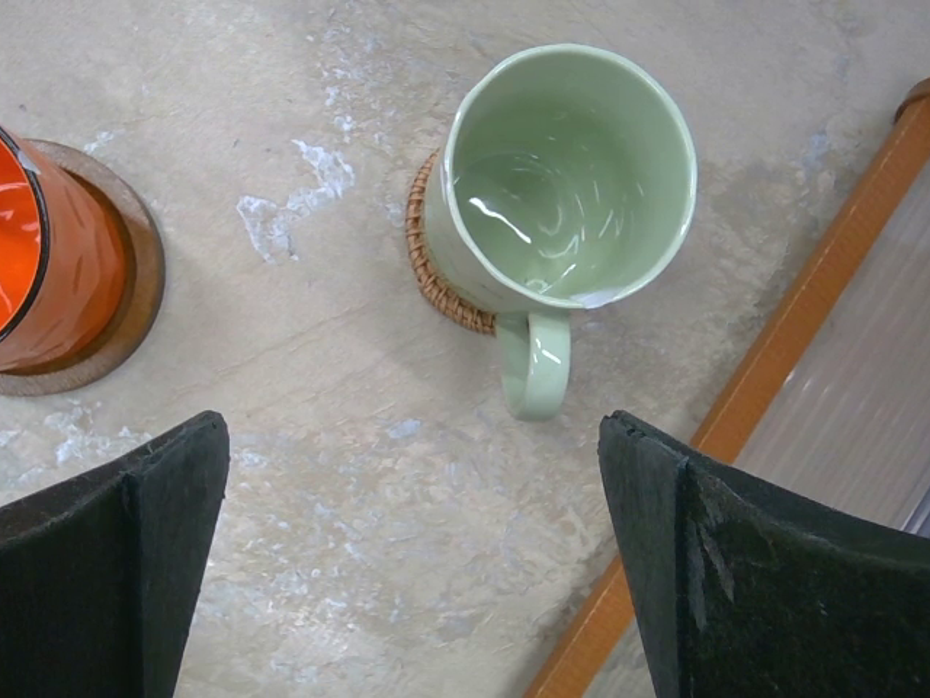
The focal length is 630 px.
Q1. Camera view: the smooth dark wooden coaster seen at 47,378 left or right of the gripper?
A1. left

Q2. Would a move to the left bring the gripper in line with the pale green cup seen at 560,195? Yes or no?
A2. no

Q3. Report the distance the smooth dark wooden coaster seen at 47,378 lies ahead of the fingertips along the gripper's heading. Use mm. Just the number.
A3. 80

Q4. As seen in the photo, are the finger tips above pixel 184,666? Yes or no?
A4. yes

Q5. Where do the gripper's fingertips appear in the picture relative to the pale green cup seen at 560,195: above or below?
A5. below

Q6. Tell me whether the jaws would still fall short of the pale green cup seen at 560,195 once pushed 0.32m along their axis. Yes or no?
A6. no

